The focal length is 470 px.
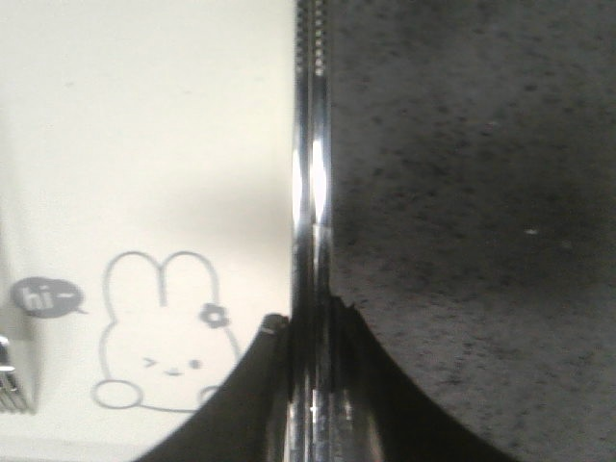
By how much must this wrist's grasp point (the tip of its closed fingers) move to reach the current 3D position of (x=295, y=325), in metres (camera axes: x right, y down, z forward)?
(-0.005, -0.005, 0.003)

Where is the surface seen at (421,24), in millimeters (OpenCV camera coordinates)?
(42, -72, 175)

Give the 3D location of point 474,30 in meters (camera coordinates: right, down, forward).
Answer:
(0.062, -0.069, 0.174)

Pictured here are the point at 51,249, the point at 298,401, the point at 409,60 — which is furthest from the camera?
the point at 51,249

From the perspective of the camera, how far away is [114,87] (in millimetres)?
186

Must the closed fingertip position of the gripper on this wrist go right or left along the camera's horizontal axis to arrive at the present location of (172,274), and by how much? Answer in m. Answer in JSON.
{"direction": "left", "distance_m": 0.058}

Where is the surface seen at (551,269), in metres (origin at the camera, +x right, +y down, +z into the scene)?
(0.095, 0.019, 0.185)

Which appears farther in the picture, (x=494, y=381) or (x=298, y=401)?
(x=494, y=381)

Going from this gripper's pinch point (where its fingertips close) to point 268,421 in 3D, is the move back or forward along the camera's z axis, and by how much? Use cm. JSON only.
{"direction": "back", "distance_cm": 4.4}

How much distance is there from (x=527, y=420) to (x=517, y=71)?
5.44 inches

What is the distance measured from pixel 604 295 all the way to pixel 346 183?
108 millimetres

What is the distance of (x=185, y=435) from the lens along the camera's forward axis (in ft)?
0.222

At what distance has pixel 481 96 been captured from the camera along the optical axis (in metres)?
0.177

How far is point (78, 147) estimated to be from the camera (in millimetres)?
191

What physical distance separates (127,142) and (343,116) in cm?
8.6

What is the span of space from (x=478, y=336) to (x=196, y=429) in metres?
0.150

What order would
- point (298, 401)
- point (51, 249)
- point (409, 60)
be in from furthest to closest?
1. point (51, 249)
2. point (409, 60)
3. point (298, 401)

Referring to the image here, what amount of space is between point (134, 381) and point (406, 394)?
0.532 feet

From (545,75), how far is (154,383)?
0.198 metres

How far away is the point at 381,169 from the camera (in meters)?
0.184

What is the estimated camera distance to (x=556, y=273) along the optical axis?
18.5 cm

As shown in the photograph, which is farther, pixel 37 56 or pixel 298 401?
pixel 37 56

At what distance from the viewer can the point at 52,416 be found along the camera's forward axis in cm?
21.2

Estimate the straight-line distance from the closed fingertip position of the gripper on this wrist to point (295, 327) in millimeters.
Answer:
8

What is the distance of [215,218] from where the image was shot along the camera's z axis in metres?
0.191

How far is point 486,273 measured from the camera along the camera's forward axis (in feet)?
0.614

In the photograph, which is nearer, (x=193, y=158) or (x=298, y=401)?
(x=298, y=401)
